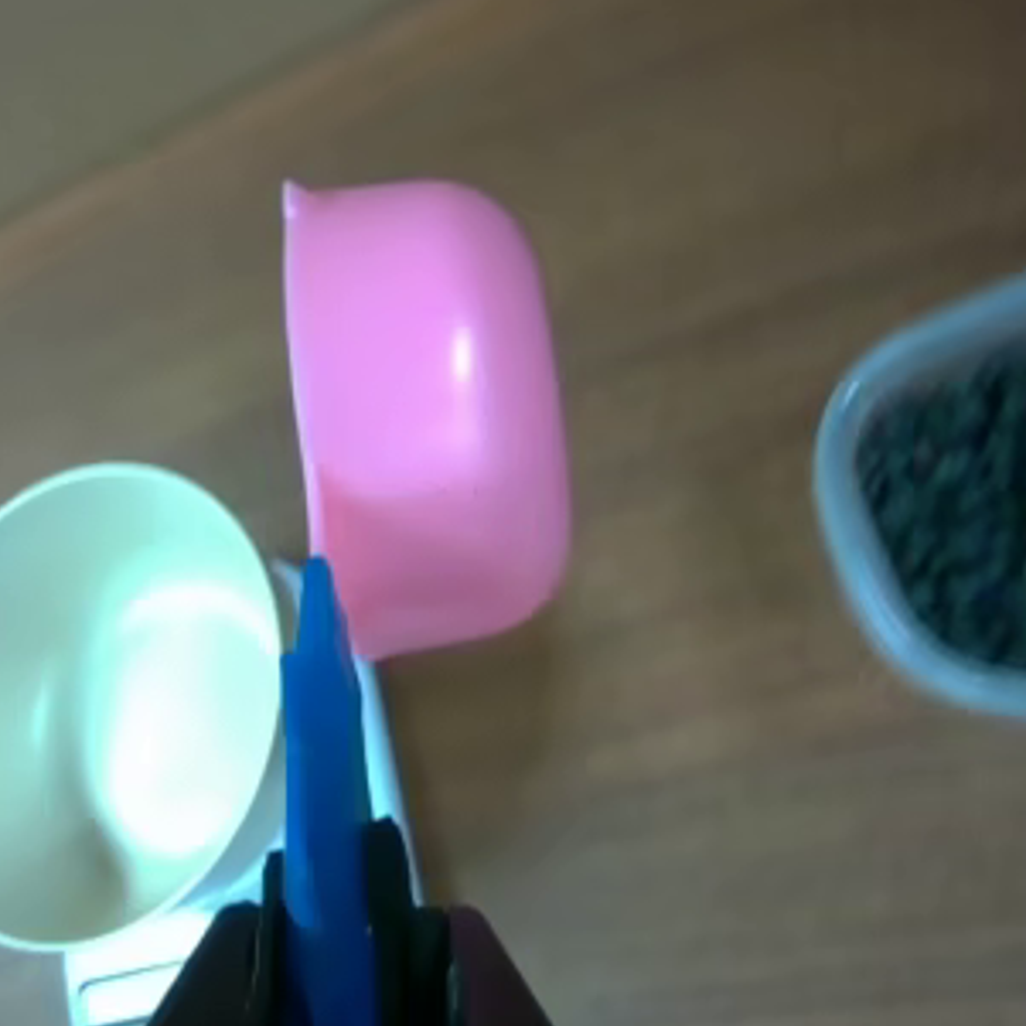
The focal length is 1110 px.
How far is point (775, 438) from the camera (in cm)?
40.0
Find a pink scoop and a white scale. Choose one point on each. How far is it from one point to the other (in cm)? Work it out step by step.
Pink scoop: at (417, 318), depth ≈ 13.8 cm
White scale: at (114, 1000), depth ≈ 43.0 cm
Gap in the image plane ≈ 22.7 cm
Depth gap = 43.0 - 13.8 = 29.2 cm
Distance = sqrt(gap in the image plane^2 + depth gap^2) = sqrt(22.7^2 + 29.2^2) = 37.0 cm
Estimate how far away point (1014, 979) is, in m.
0.325
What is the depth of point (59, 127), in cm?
57.4
